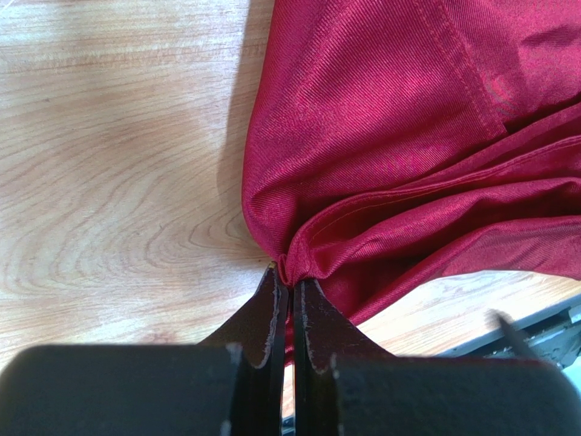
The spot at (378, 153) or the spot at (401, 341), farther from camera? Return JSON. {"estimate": "spot at (401, 341)"}
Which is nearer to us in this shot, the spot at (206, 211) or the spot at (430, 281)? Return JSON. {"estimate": "spot at (206, 211)"}
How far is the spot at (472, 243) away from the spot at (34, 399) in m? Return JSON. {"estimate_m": 0.201}
